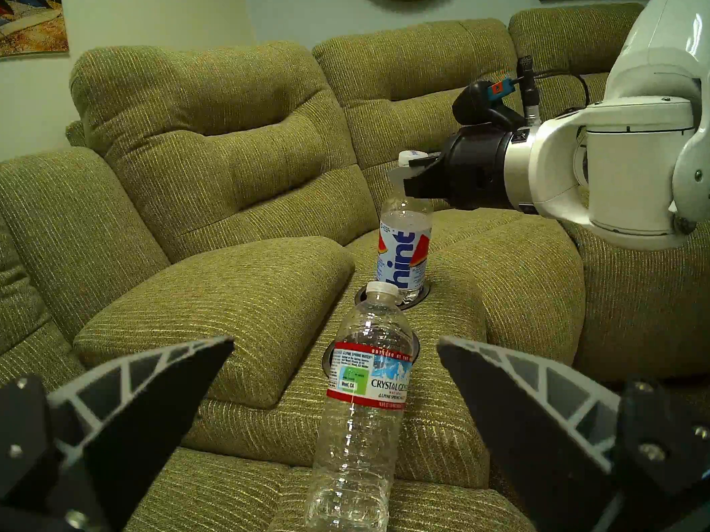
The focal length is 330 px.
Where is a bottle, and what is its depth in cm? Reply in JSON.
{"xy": [371, 362], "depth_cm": 22.6}
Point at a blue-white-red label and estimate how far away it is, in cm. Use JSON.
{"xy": [404, 251], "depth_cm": 37.7}
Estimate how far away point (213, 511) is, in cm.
26.7
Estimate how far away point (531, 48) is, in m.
1.001
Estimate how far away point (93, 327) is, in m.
0.418
